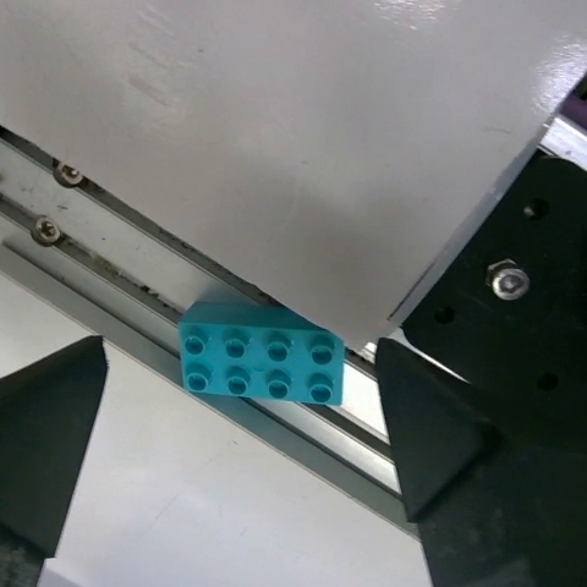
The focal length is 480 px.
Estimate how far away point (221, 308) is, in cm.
19.5
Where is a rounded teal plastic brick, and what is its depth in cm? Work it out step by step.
Pixel: (242, 351)
Edge pixels: (179, 346), (343, 359)
Span in pixels = √((343 - 179)² + (359 - 346)²) = 165 px
Physical span ≈ 6.2 cm
Depth = focal length · physical span / span in pixels = 480 · 6.2 / 165 = 18.0 cm
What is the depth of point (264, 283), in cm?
16.1
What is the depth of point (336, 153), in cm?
14.3
